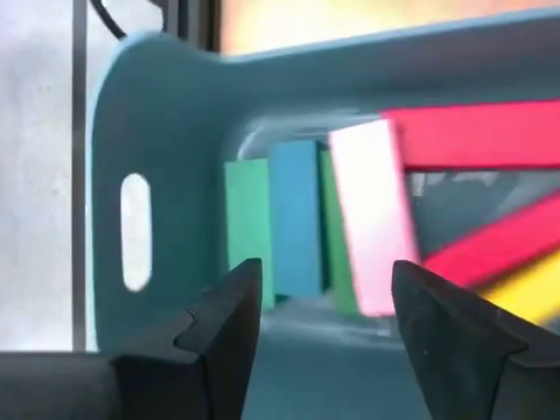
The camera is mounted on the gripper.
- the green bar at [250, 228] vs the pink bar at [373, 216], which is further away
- the green bar
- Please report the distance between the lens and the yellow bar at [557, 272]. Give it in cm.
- 12.5 cm
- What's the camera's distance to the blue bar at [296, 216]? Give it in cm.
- 17.0 cm
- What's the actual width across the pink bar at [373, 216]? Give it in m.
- 0.025 m
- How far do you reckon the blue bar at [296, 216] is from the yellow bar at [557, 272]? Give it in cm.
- 9.9 cm
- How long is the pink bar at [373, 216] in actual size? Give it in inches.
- 2.8 in
